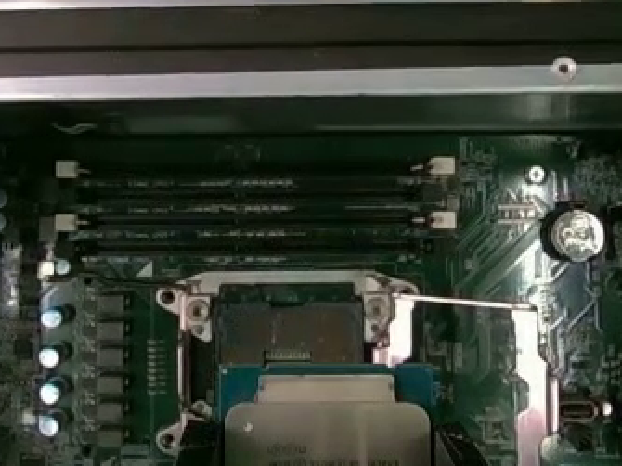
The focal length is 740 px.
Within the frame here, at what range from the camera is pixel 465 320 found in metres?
0.295

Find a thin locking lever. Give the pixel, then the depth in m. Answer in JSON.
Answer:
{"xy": [479, 303], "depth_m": 0.294}

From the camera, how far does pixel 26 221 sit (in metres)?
0.291

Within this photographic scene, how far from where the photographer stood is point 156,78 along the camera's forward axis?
0.143m

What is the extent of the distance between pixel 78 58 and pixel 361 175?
0.533 ft

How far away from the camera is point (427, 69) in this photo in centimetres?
14.4

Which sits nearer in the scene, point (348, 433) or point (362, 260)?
point (348, 433)

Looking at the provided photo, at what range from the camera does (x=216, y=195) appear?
291 millimetres

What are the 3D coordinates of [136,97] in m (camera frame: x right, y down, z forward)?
(-0.035, -0.027, 0.144)

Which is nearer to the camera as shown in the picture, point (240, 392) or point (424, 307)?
point (240, 392)

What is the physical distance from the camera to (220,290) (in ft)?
0.957

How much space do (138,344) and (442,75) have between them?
0.191 meters

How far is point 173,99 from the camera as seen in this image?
0.478 feet

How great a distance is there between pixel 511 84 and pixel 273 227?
0.521 ft

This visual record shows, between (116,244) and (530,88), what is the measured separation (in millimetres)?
192

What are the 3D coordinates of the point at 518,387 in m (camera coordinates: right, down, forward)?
(0.069, 0.051, 0.252)

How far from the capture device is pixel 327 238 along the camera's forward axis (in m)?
0.292
